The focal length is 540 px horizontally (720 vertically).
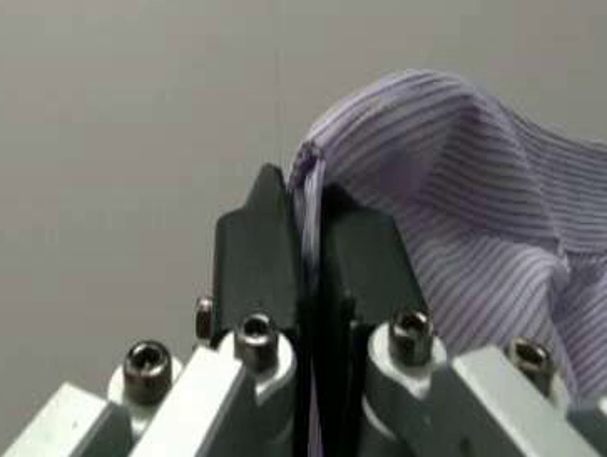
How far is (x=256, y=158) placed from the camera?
32.90 inches

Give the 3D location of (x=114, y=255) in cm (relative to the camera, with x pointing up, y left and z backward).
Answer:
(-2.9, 27.2, -75.5)

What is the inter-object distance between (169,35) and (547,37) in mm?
614

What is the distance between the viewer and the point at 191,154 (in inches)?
32.17

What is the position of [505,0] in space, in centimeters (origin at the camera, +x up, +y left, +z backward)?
(28.0, -32.8, -92.0)

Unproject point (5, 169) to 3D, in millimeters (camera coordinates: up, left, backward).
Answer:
(64, 435, -745)

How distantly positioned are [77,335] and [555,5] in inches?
32.96

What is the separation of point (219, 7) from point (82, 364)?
481 mm

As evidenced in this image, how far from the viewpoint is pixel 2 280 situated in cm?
69.4

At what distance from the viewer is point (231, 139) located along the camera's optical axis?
83.8 cm

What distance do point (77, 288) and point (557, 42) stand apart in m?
0.80

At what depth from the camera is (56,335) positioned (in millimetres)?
678

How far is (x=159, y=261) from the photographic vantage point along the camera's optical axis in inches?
30.29

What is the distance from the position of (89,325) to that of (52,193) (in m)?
0.17

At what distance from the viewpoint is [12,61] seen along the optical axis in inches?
30.85

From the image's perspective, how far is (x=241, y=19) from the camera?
2.927 feet

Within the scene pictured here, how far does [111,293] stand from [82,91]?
0.807ft

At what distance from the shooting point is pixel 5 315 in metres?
0.67
